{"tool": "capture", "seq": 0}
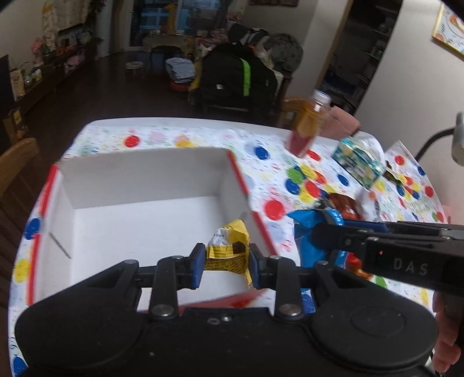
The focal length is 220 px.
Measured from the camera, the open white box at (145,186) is 33.0 cm away.
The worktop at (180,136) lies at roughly 50.0 cm from the camera.
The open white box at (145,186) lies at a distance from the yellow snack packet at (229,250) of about 23.5 cm.
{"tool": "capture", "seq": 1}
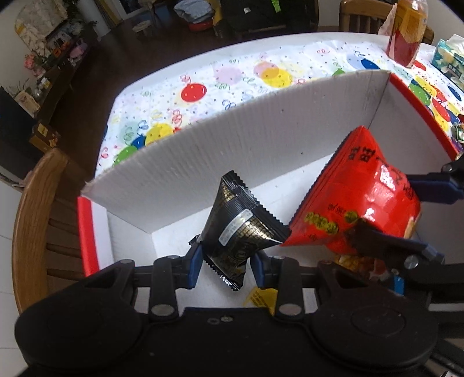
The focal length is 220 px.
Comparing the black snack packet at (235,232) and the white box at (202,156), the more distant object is the white box.
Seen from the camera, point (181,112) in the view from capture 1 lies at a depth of 28.5 cm.
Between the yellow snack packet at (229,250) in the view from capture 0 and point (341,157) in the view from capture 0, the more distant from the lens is point (341,157) in the view from capture 0.
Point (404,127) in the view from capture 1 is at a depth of 13.8 cm.
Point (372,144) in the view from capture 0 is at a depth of 51.6 cm.
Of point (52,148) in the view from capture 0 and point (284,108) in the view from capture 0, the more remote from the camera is point (52,148) in the view from capture 0.
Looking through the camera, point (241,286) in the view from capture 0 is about 29.7 cm away.
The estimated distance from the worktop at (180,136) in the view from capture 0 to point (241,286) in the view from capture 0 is 36.8 cm.
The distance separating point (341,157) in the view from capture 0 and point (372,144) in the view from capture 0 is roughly 10.7 cm.
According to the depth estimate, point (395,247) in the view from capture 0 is 8.2 cm from the camera.
